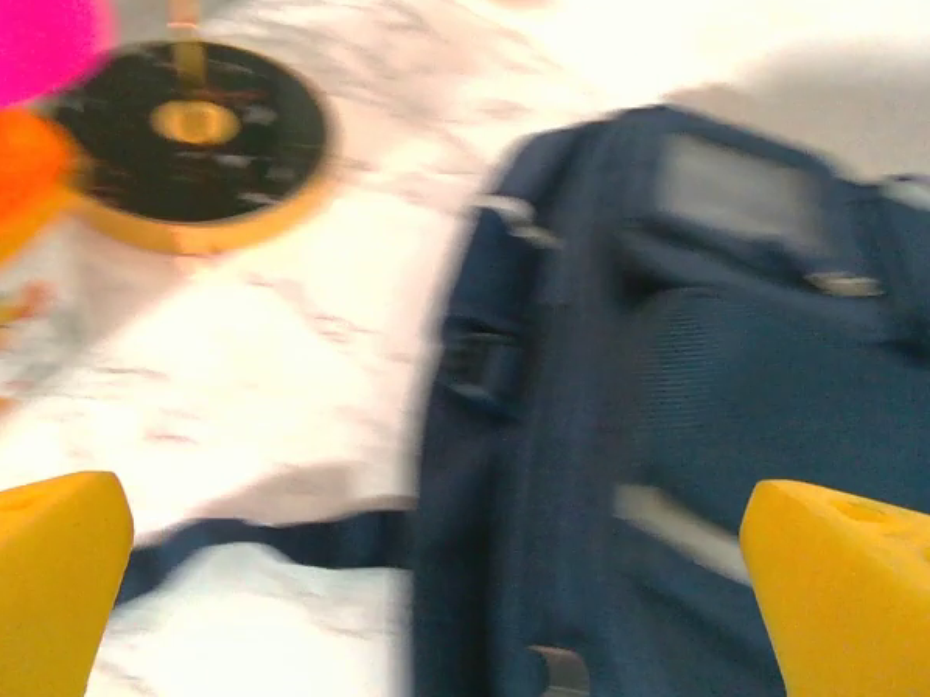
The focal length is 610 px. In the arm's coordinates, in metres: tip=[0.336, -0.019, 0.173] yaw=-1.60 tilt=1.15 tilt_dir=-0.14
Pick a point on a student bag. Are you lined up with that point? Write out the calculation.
Student bag: pixel (681, 417)
Spot straight below the gripper: (327, 645)
Error right in the image ≈ 0.102 m
Error up in the image ≈ 0.063 m
Image right, in the arm's axes = (cos(yaw), sin(yaw)) = (cos(-1.60), sin(-1.60)) = (-0.029, -1.000)
Image up, in the arm's axes = (-sin(yaw), cos(yaw)) = (1.000, -0.029)
Move = error right × image right + error up × image up = 0.102 × (-0.029, -1.000) + 0.063 × (1.000, -0.029) = (0.060, -0.104) m
Goal = tip + move = (0.336, -0.019) + (0.060, -0.104) = (0.396, -0.123) m
Length of the move = √(0.060² + (-0.104)²) = 0.120 m
Lined up (within 0.02 m)? 0.120 ≥ 0.02, so no
